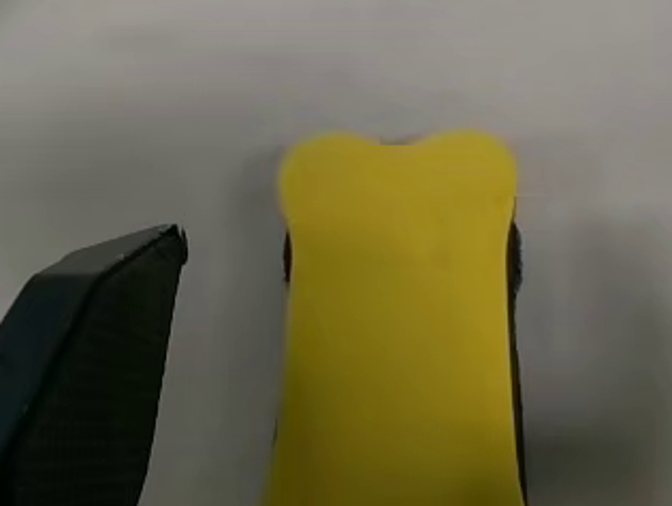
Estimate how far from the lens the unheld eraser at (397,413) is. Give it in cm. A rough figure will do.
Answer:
10 centimetres
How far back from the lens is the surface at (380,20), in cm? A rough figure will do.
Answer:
13 centimetres
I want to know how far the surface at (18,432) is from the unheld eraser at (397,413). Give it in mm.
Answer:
51 millimetres
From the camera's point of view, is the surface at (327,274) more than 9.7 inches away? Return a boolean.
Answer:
False
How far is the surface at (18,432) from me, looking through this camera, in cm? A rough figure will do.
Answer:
6 centimetres
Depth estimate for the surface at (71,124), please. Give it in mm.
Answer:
132 millimetres
